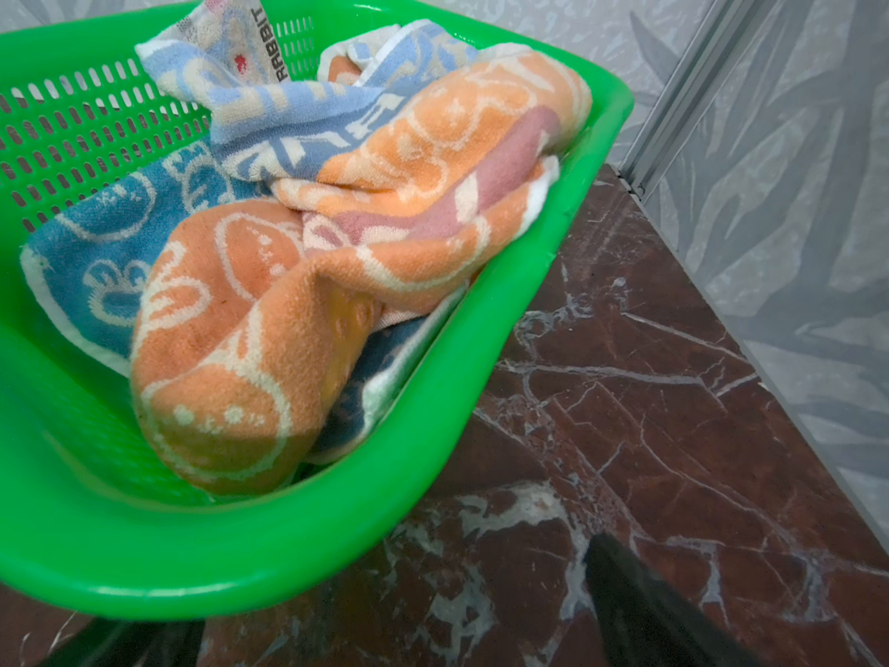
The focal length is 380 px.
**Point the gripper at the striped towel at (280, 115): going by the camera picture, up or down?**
up

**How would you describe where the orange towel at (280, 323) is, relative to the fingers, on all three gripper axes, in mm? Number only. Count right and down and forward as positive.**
[-36, -35, 51]

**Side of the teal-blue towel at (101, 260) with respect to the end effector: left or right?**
left

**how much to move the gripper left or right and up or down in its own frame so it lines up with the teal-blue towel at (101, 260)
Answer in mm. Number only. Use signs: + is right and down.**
[-163, -28]

